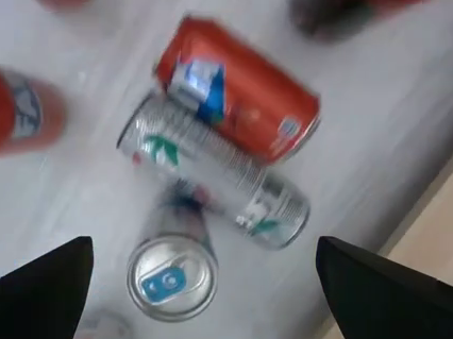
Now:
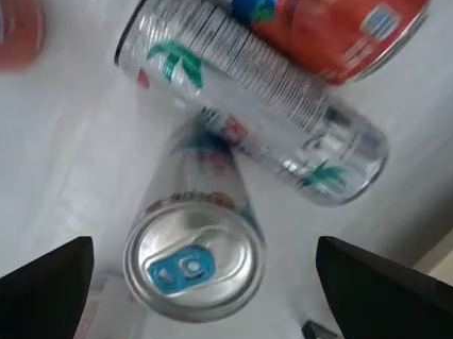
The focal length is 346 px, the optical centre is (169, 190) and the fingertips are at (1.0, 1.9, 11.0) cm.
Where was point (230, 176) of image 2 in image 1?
[198, 225]
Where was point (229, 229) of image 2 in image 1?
[195, 255]
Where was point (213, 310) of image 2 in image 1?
[185, 314]
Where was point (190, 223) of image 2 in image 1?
[169, 252]
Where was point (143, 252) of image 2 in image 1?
[138, 272]
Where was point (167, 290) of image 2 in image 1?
[154, 299]
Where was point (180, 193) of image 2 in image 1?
[162, 233]
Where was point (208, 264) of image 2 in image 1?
[182, 279]
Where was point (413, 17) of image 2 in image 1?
[309, 122]
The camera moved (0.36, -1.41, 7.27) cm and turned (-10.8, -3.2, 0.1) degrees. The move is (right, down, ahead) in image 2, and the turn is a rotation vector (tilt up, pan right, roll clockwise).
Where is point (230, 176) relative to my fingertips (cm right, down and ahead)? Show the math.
Same point in image 1: (198, 225)
Lens distortion: small, but the point shifts too little to triangulate reliably
Depth ~ 15.6 cm
Right of the camera = (x - centre x) * depth / focal length = (230 - 169) * 15.6 / 346 = 2.8 cm
Down from the camera = (y - centre y) * depth / focal length = (176 - 190) * 15.6 / 346 = -0.6 cm
From the fingertips = (right, down, depth) - fingertips = (2.8, -0.6, 15.6) - (1.0, 1.9, 11.0) = (1.8, -2.5, 4.6) cm
Between the fingers? no
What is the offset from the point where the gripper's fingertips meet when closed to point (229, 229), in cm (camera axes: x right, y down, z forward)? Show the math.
Same point in image 1: (195, 255)
Lens distortion: small
With the camera's turn undone = (195, 255) rotated by (10.8, 3.2, -0.1) degrees = (214, 189)
Shift in y = 189 - 229 = -40 px
Pixels from centre = 189 - 190 = -1 px
Depth = (focal length * move down - pixels from centre * move ahead) / shift = (346 * (-1.41) - (-1) * 7.27) / (-40) = (-487.86 - (-7.27)) / (-40) = -480.59 / (-40) = 12.0 cm
Right of the camera = (x - centre x) * depth / focal length = (229 - 169) * 12.0 / 346 = 2.1 cm
Down from the camera = (y - centre y) * depth / focal length = (229 - 190) * 12.0 / 346 = 1.4 cm
From the fingertips = (right, down, depth) - fingertips = (2.1, 1.4, 12.0) - (1.0, 1.9, 11.0) = (1.1, -0.5, 1.0) cm
Between the fingers? maybe
